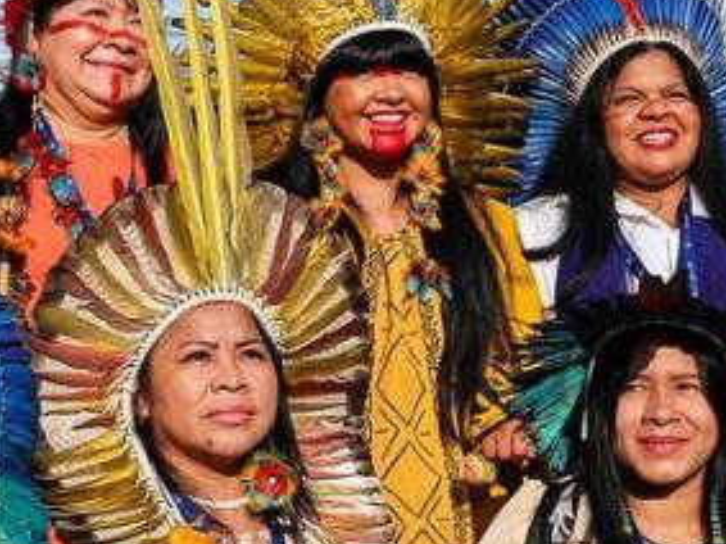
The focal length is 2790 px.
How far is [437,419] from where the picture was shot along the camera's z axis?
553 cm

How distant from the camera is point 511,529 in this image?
5.16 meters

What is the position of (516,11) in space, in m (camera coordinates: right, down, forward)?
(0.35, -0.59, 6.33)

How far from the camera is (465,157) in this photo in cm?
601

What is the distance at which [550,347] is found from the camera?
16.9 feet

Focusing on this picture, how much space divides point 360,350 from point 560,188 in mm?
1296

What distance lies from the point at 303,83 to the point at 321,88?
72 millimetres

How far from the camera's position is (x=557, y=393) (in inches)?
203

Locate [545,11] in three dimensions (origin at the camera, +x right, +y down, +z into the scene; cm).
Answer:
(41, -58, 626)

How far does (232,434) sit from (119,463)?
0.19 meters

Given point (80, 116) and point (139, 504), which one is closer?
point (139, 504)

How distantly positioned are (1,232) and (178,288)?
1.12 m

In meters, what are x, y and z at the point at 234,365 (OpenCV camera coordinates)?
(-0.21, 0.16, 4.67)

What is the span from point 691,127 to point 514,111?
0.39 metres

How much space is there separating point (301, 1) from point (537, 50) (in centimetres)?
59

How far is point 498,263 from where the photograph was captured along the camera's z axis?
579 centimetres

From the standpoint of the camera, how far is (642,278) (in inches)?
205

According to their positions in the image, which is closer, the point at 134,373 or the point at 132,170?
the point at 134,373

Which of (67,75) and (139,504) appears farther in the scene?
(67,75)

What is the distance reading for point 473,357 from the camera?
5.60 meters

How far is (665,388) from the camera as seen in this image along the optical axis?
5.05 meters
